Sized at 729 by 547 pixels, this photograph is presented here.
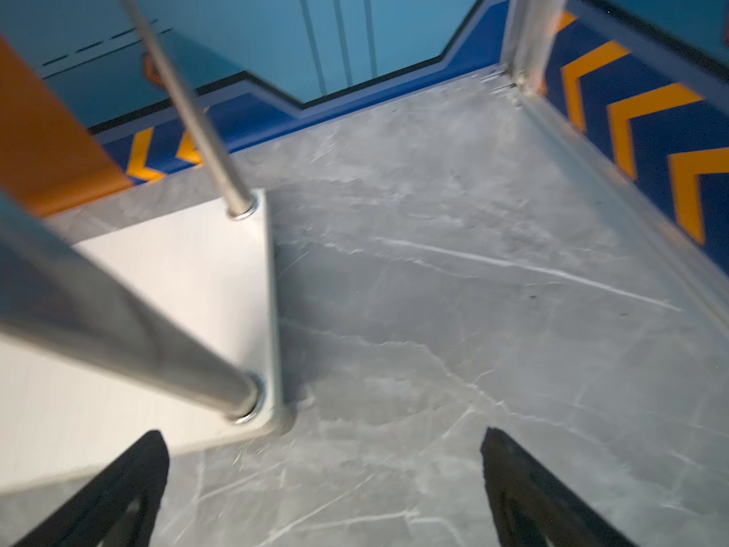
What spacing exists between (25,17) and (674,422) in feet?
2.111

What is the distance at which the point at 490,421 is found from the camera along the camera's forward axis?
0.780 feet

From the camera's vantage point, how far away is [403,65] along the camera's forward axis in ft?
1.459

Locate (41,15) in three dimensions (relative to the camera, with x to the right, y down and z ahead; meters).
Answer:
(-0.340, -0.256, 0.290)

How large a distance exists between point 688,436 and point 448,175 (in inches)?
9.96

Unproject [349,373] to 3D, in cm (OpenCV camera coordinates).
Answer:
(-1.4, 7.4, 26.3)

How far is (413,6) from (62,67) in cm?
42.5

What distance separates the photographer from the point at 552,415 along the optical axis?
0.236 meters

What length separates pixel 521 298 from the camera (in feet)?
0.916

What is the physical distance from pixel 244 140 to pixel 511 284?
398mm

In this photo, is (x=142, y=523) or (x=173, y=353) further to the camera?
(x=173, y=353)

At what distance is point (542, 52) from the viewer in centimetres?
43.5

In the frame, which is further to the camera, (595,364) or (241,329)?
(595,364)

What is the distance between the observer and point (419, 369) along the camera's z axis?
259mm

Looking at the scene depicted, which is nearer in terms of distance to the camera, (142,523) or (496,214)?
(142,523)

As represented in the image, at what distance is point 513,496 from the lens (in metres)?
0.087

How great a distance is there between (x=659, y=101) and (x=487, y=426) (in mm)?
319

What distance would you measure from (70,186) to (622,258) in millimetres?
675

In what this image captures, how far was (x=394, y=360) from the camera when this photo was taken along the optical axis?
10.39 inches

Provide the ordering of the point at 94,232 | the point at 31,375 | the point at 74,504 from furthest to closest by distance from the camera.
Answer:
the point at 94,232
the point at 31,375
the point at 74,504

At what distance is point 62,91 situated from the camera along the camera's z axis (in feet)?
1.129

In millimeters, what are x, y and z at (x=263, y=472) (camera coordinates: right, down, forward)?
(-76, 137, 234)

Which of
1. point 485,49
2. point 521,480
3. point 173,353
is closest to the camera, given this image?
point 521,480
